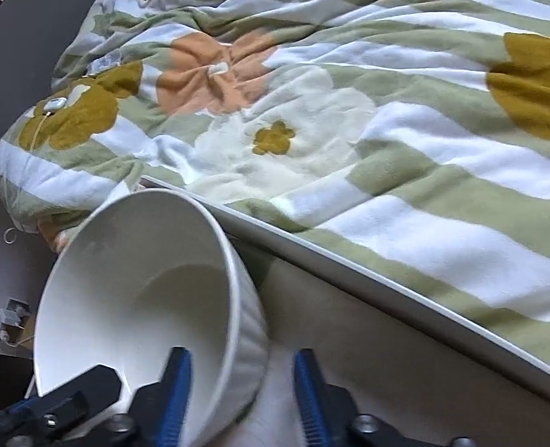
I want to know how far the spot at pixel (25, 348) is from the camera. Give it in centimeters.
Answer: 87.6 centimeters
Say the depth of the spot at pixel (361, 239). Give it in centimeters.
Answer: 32.7 centimeters
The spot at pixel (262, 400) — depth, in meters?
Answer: 0.122 meters
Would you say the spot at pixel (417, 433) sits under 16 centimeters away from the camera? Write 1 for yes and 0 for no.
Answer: 1
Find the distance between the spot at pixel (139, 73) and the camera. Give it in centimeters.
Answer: 58.3 centimeters
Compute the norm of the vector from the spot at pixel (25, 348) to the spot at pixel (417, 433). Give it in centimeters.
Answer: 124.1 centimeters
